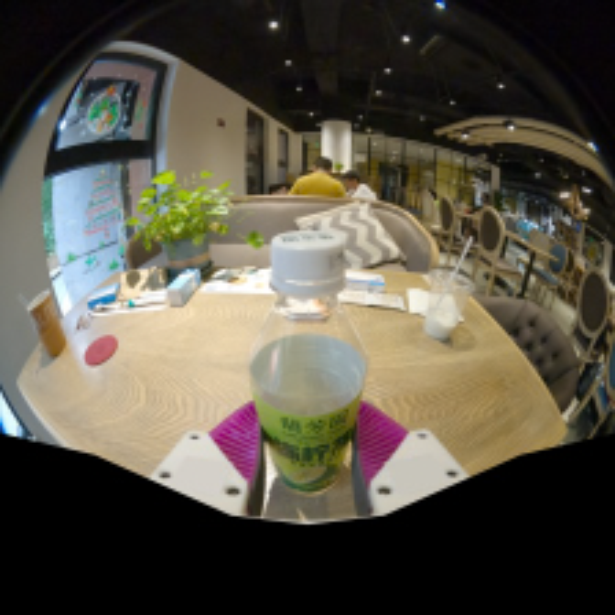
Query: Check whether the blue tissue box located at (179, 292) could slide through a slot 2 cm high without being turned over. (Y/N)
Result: N.
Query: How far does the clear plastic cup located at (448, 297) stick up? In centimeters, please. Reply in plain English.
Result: The clear plastic cup located at (448, 297) stands 10.5 cm high.
